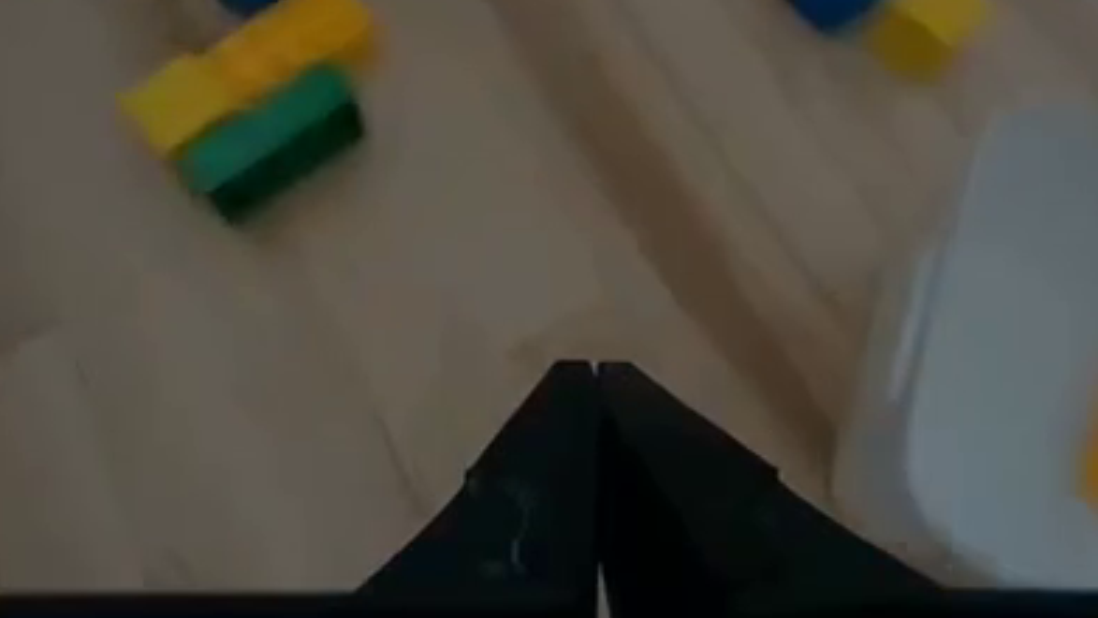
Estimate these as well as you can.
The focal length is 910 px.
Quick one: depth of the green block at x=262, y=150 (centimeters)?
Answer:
About 31.8 centimetres.
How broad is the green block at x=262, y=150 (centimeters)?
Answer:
About 3.0 centimetres.
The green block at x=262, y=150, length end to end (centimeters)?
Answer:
About 6.4 centimetres.
